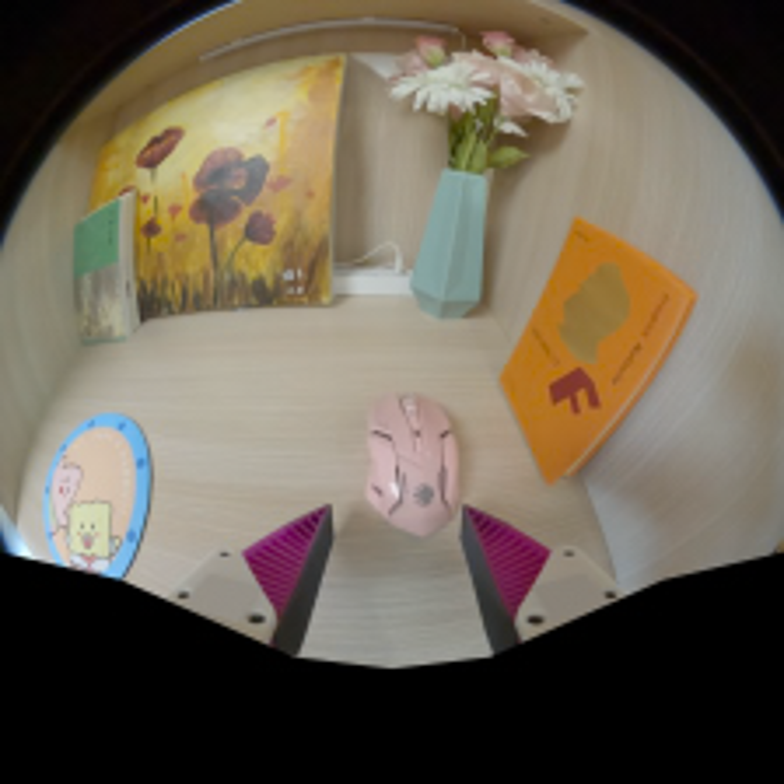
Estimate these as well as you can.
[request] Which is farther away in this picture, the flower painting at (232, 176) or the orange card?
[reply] the flower painting
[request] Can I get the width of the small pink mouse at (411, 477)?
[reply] 5.7 centimeters
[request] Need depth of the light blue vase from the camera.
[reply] 33.2 centimeters
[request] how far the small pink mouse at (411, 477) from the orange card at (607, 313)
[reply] 17.6 centimeters
